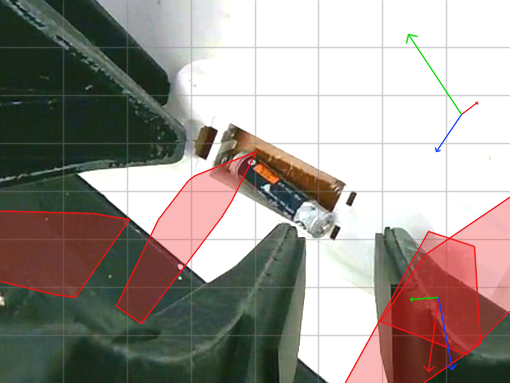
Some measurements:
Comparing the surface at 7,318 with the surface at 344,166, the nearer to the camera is the surface at 344,166.
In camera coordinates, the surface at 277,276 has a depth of 10.7 cm.
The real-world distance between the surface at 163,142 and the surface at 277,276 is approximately 8.5 cm.
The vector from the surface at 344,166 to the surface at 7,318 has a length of 19.1 cm.
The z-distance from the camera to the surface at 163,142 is 17.7 cm.
